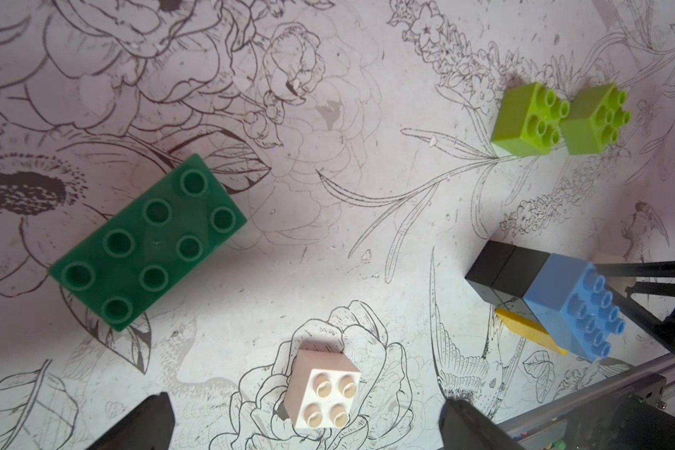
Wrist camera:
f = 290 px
A vertical partition drawn in the image halfway between the dark green long brick at (121, 269) and the blue body brick at (568, 299) splits the picture in two. Which part holds the dark green long brick at (121, 269): left or right?
left
If the dark green long brick at (121, 269) is handed over to where the blue body brick at (568, 299) sits, which way does it travel in the image, left or right?
right
If someone wrongly assumed the blue body brick at (568, 299) and the dark green long brick at (121, 269) were equally far from the camera, would they underestimate or overestimate how big the dark green long brick at (121, 269) is compared with the blue body brick at (568, 299)?
overestimate
If you ran a tape measure from the lens to each object, which of the blue body brick at (568, 299) or the dark green long brick at (121, 269) would give the larger reading?
the blue body brick
